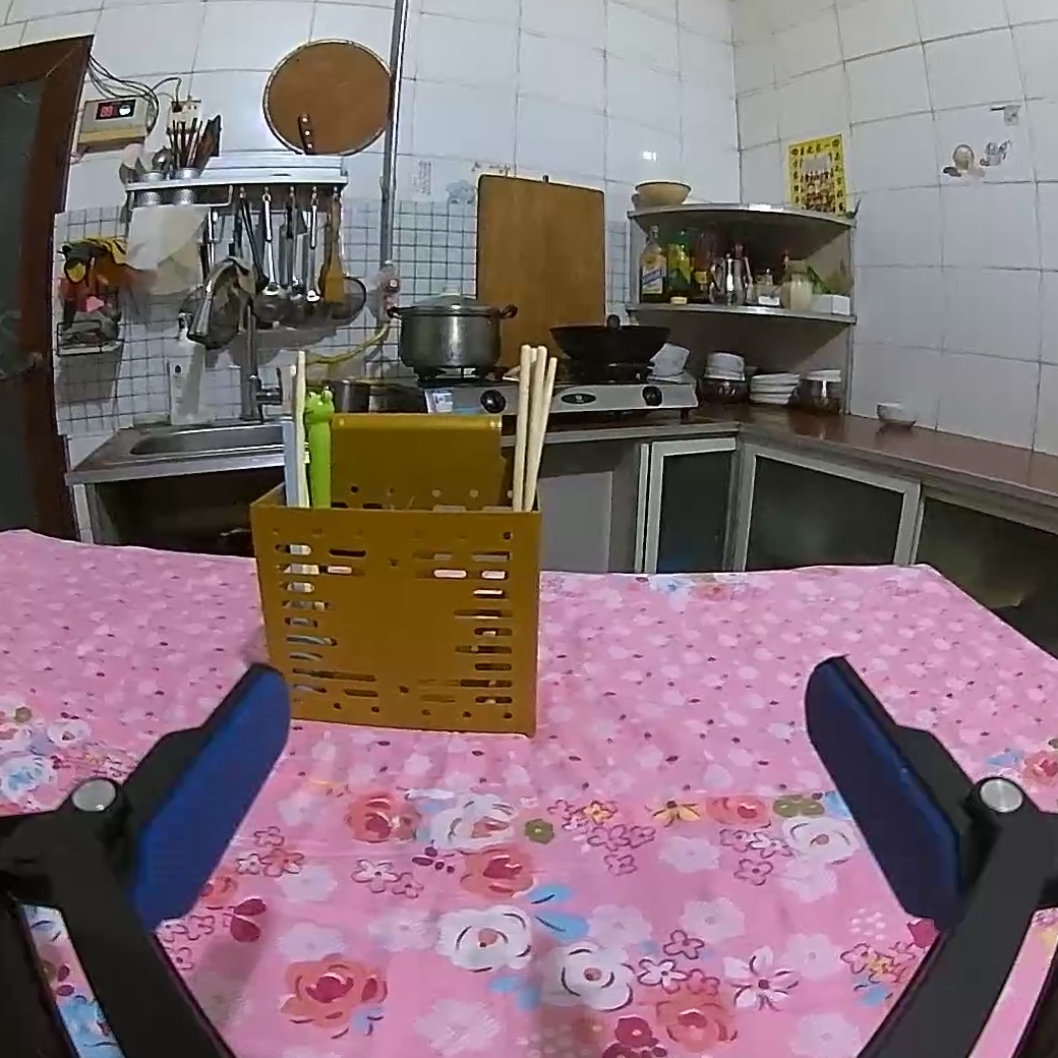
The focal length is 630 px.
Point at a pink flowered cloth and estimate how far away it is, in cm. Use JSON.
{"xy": [624, 921], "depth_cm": 20.2}
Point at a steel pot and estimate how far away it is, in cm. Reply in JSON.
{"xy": [443, 333], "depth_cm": 138.0}
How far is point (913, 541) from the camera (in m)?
1.117
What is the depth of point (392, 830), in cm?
24.8
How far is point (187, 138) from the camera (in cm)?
125.2
